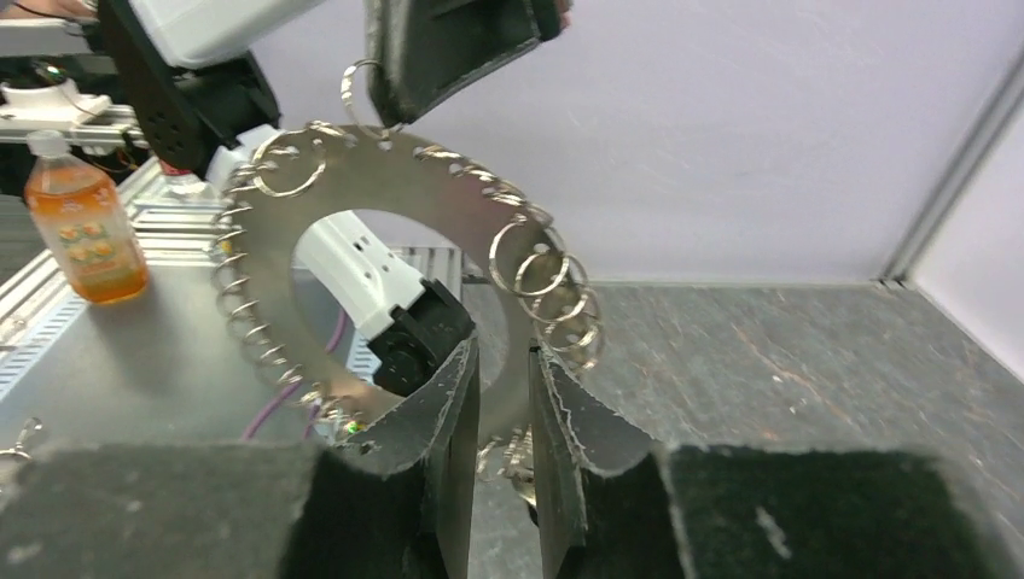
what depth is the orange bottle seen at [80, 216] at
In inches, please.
It's about 23 in away.

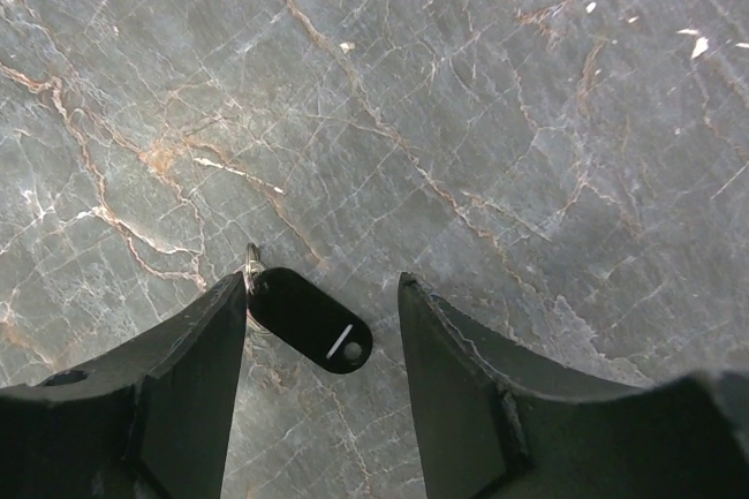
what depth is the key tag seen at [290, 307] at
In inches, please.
It's about 7 in away.

